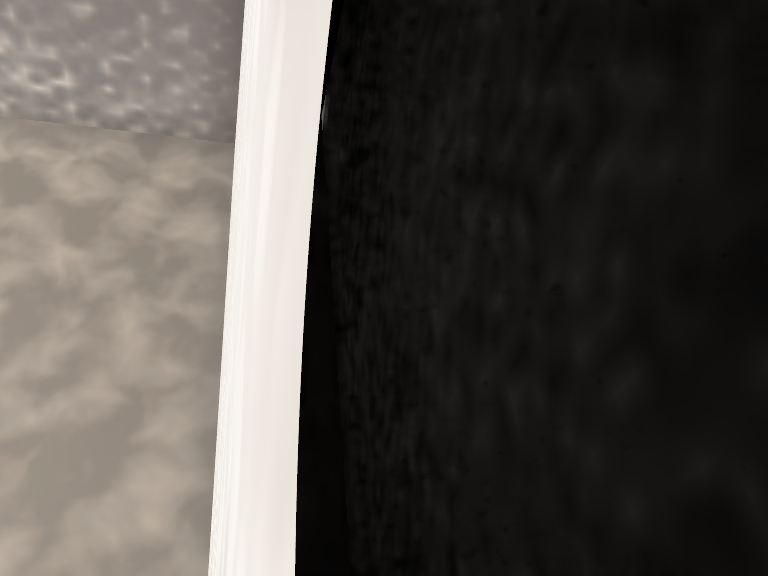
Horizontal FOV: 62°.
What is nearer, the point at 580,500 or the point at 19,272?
the point at 580,500

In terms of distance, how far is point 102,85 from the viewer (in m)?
0.64

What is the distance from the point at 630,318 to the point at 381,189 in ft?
0.98

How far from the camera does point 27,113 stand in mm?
655

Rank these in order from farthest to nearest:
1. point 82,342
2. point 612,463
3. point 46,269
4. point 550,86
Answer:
point 46,269, point 82,342, point 550,86, point 612,463

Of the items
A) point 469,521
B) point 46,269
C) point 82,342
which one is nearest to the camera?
point 469,521

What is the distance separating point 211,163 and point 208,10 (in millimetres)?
157

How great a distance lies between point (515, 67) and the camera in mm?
244

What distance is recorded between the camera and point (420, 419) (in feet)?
1.08

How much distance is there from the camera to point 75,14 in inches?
22.78

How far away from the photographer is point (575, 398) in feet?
0.62

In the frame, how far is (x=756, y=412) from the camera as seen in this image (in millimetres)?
125

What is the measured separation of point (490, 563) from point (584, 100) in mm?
166

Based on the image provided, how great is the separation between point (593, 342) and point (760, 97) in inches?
3.02

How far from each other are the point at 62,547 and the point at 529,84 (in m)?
0.42

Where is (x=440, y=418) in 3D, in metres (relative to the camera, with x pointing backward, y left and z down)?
(-0.300, -0.027, 0.061)

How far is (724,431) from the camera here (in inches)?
5.21

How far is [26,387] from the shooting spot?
491mm

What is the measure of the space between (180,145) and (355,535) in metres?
0.45

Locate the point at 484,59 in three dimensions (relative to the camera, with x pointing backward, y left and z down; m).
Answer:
(-0.275, -0.043, -0.098)

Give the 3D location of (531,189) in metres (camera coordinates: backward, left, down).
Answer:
(-0.224, -0.052, -0.035)

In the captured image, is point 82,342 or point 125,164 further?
point 125,164
